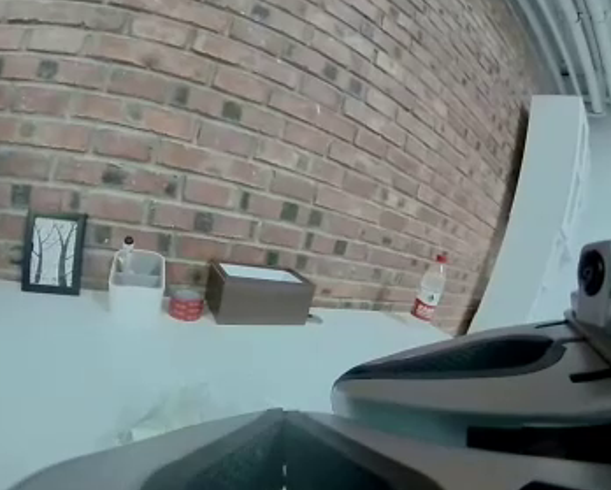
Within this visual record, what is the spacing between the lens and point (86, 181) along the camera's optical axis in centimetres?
39.3

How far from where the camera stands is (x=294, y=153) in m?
0.595

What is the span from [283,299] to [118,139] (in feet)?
1.439

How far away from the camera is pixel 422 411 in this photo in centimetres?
6.7

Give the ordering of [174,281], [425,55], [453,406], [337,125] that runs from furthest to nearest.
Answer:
[425,55]
[337,125]
[174,281]
[453,406]

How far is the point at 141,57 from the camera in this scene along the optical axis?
39.3cm

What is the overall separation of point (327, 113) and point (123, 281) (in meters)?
0.569

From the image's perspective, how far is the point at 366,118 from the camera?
0.670 meters

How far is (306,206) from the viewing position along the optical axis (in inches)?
25.27

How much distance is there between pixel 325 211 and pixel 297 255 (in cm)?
13.1

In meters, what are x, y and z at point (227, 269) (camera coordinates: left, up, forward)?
(0.160, -0.049, 0.525)

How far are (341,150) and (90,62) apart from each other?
1.856 ft

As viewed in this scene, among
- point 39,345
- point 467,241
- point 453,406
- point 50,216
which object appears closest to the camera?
point 453,406

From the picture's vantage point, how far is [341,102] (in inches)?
24.58

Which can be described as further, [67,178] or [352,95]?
[352,95]

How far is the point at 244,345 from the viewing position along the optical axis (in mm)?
413

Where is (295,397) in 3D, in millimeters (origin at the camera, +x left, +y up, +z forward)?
(10, -204, 318)

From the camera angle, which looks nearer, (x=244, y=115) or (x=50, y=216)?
(x=50, y=216)

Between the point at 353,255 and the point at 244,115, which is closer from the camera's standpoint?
the point at 244,115

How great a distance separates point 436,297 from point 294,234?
44.4 centimetres

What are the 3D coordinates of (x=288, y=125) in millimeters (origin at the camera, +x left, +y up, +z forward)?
(34, 266, 572)

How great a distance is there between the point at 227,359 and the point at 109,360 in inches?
6.57

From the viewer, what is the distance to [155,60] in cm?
40.7
